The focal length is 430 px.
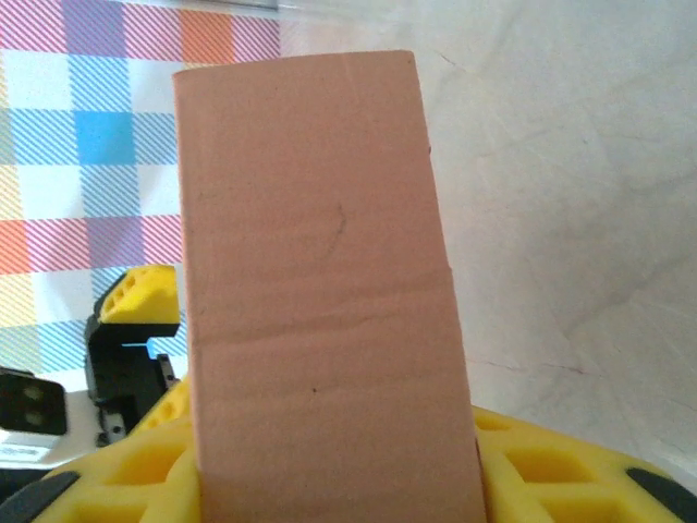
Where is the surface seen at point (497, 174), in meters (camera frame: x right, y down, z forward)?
(0.084, -0.048, 0.234)

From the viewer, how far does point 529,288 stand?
21.7 cm

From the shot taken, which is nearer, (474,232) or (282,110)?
(282,110)

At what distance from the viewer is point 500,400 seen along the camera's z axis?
24.6cm

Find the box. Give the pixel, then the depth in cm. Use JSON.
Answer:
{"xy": [317, 274], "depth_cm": 6.6}

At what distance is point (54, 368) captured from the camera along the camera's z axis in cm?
72.6

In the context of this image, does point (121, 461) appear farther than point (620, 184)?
No

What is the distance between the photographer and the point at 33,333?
2.323 feet

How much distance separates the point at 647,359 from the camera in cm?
16.1

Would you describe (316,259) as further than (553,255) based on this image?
No

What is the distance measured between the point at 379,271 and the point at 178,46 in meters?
0.82

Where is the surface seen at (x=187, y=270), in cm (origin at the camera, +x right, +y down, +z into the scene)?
(-2.4, 0.1, 6.7)

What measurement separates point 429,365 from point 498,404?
20.9 centimetres

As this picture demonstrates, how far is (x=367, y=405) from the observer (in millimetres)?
63

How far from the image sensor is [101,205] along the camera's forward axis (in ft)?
2.37

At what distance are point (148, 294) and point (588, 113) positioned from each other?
28.1cm

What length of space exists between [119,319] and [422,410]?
0.29m

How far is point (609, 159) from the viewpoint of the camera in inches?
6.70
